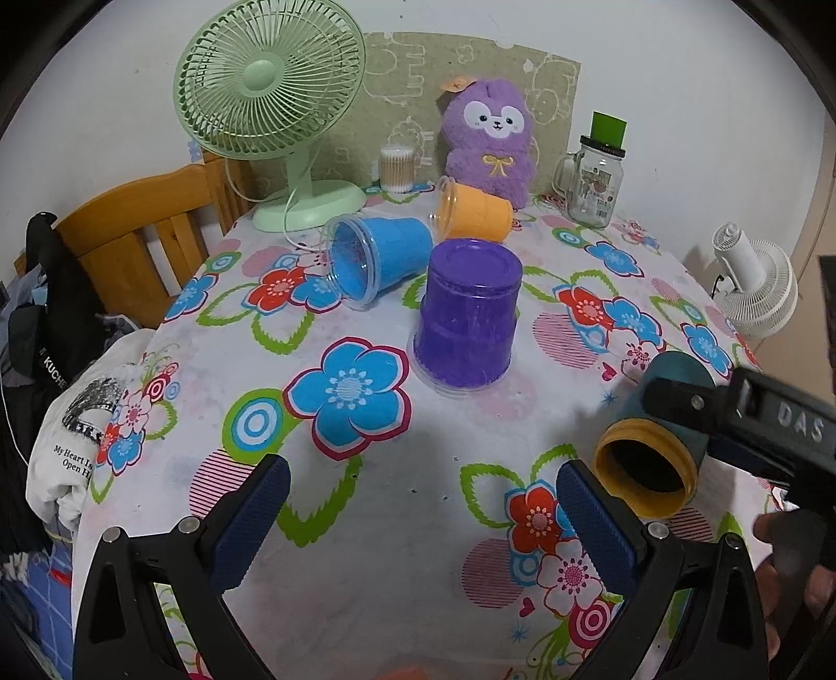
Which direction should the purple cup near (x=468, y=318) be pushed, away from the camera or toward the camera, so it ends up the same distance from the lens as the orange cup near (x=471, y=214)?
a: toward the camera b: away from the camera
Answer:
b: away from the camera
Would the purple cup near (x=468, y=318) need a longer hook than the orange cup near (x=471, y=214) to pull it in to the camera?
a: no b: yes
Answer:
a: no
